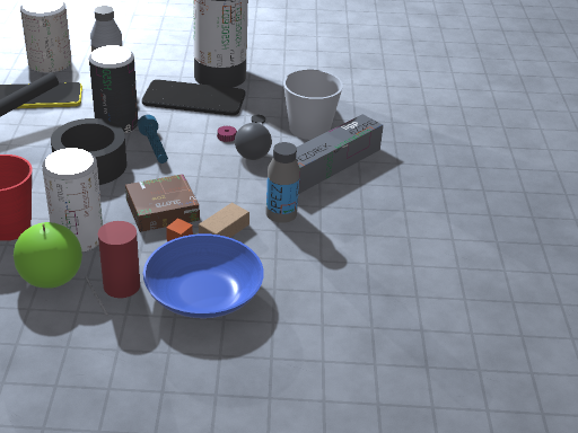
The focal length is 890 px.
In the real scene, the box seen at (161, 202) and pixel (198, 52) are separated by 373mm, point to point.
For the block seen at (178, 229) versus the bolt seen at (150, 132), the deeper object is the bolt.
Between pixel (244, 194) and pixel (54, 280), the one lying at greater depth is pixel (244, 194).
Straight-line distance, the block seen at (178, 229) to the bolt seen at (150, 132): 241mm.
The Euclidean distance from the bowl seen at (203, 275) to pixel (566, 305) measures 441mm.
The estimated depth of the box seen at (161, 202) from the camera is 1176mm.
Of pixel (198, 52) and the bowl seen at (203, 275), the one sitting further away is pixel (198, 52).
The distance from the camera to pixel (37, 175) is 1257mm.
